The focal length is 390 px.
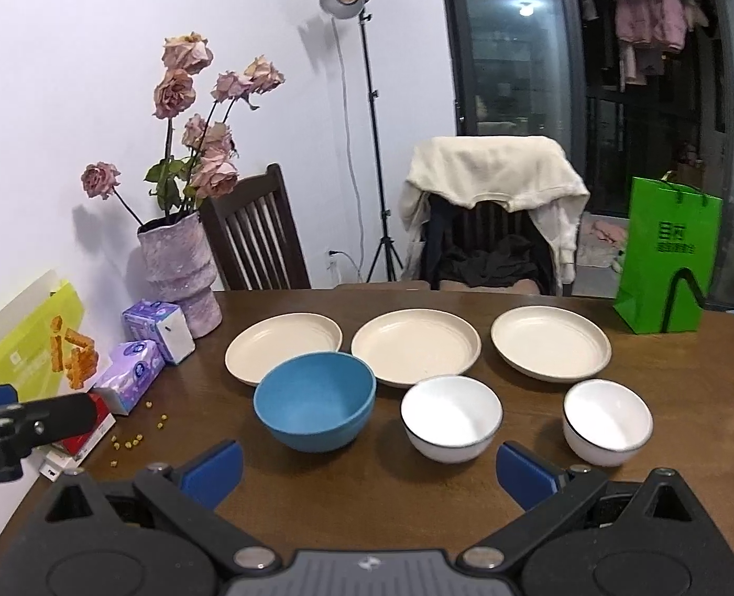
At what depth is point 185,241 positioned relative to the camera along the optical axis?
2.154 feet

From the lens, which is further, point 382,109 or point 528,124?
point 528,124

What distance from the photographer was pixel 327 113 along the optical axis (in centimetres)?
165.4

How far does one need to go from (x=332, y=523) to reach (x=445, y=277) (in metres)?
1.16

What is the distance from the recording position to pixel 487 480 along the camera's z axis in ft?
1.27

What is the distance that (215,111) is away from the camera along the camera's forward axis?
36.67 inches

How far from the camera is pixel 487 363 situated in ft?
1.89

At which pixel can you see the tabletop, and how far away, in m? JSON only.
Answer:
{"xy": [685, 425], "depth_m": 0.393}

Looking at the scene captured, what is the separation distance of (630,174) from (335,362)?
3.93 m

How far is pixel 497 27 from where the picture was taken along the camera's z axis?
158.7 cm

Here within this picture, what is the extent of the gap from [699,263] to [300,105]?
1.46m

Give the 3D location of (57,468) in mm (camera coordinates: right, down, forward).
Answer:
(-496, 247, 425)

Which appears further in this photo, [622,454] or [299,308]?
[299,308]

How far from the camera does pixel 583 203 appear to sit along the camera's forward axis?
1278 mm

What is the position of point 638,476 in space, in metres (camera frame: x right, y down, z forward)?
(0.329, 0.202, 0.345)

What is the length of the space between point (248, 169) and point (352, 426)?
0.98 metres

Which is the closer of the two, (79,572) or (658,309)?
(79,572)

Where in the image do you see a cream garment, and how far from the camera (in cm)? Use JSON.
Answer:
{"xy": [496, 184], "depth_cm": 131.9}

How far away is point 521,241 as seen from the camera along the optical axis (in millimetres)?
1384
